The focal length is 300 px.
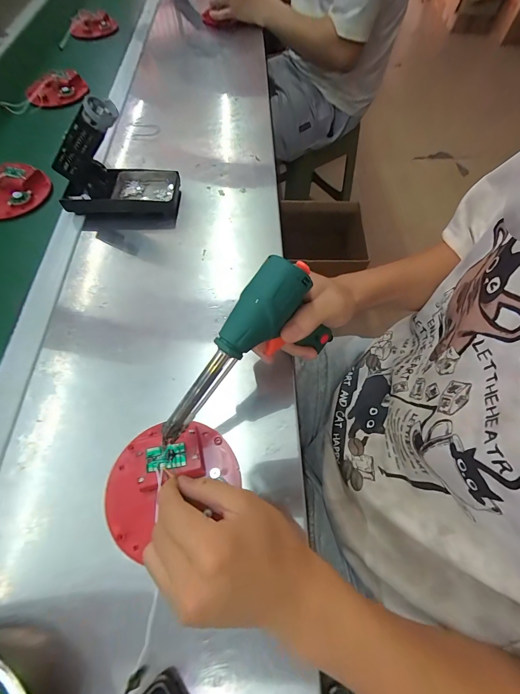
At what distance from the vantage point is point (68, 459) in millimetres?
303

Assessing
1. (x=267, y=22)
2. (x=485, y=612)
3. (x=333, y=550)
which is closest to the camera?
(x=485, y=612)

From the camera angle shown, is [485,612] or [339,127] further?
[339,127]

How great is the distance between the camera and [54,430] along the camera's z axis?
1.027ft

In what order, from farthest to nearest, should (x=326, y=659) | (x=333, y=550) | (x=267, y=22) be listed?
(x=267, y=22), (x=333, y=550), (x=326, y=659)

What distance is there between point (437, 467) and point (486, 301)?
0.144 m

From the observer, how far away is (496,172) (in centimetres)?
35.2

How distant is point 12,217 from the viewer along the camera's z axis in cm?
48.6

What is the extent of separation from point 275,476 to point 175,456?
250mm

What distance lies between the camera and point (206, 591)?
0.572ft

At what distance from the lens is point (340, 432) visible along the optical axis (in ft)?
1.256

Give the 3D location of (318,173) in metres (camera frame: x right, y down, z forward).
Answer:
(0.233, -0.685, 1.183)

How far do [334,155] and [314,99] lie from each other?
0.820 feet

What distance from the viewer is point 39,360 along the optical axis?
1.164ft

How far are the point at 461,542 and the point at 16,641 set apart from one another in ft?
1.246

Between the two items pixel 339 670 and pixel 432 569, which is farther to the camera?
pixel 432 569

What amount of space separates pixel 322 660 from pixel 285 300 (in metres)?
0.245

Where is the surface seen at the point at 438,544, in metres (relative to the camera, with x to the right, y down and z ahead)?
(0.166, 0.183, 0.278)

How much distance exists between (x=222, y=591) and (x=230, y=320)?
0.176 metres

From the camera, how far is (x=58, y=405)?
1.066 feet

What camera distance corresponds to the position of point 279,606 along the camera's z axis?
0.640 ft

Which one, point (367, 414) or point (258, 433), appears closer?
point (367, 414)

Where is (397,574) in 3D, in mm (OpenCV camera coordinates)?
(140, 231, 305)
